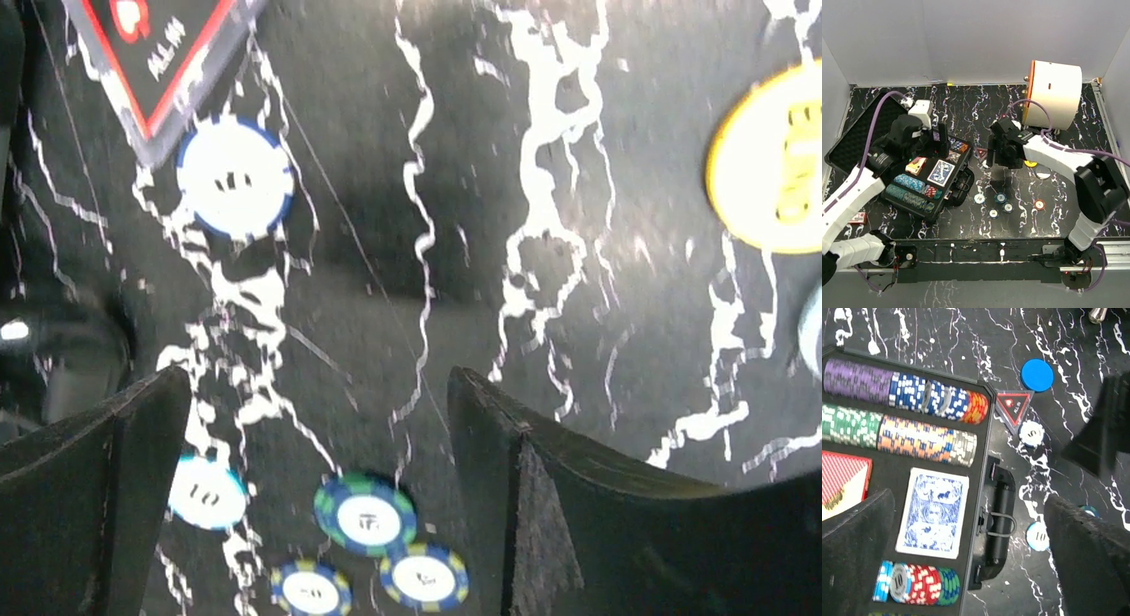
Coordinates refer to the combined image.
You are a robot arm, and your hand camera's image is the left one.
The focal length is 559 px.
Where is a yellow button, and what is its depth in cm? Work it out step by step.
Position in the image: (800, 154)
Opposite edges: (795, 65), (795, 253)
Apparent size = 253 − 65 = 188 px
Physical size ≈ 5.1 cm
Depth = focal length × physical size ÷ apparent size = 559 × 5.1 ÷ 188 = 15.2 cm
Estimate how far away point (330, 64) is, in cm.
16.4
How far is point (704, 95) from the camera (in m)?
0.150
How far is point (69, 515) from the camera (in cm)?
8.4
